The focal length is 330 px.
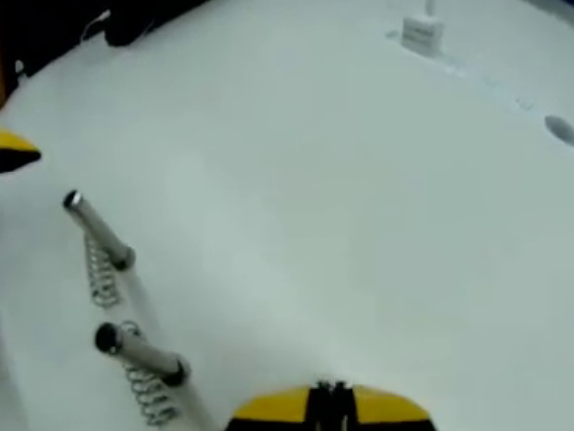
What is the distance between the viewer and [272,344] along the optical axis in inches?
5.61

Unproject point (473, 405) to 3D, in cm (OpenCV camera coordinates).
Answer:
(8.1, 8.5, 11.2)

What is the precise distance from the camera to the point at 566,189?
176 millimetres

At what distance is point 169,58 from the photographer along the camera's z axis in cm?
33.6

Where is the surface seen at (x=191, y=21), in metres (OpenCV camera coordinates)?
(-0.151, -0.287, 0.415)

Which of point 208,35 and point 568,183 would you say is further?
point 208,35

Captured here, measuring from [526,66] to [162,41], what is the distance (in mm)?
464

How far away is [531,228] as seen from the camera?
161 mm

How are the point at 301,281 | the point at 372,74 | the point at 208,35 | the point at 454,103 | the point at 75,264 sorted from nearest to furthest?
1. the point at 301,281
2. the point at 75,264
3. the point at 454,103
4. the point at 372,74
5. the point at 208,35

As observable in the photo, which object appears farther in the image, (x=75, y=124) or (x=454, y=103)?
(x=75, y=124)

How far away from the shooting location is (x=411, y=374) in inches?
4.97

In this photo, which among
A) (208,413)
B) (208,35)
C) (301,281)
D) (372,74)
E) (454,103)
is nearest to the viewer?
(208,413)

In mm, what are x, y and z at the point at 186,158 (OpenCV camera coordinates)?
(-72, -40, 223)

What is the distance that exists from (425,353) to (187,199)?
0.160 m

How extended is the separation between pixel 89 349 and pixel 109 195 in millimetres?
108

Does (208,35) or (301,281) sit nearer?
(301,281)

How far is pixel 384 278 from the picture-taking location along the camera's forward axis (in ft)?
0.510

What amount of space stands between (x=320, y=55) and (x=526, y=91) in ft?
0.704

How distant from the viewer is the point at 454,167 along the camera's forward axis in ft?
0.638

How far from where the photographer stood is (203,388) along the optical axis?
5.24 inches

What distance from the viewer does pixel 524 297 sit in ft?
0.451

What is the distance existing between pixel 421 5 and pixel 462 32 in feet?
0.353

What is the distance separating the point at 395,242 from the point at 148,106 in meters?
0.244
